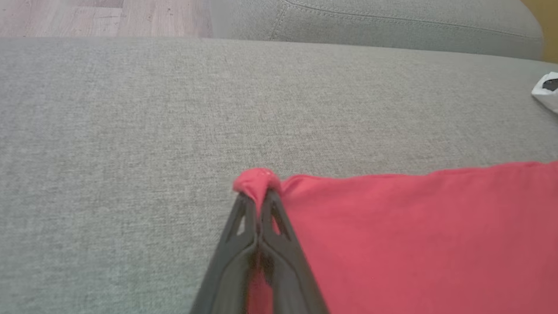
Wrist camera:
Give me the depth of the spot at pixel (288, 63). 21.5 cm from the camera.
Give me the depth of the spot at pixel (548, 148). 20.0 cm from the camera.
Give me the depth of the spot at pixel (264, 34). 39.5 cm from the camera.
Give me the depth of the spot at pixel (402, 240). 12.6 cm from the camera.
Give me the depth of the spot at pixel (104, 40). 19.9 cm from the camera.
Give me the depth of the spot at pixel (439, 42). 44.4 cm from the camera.
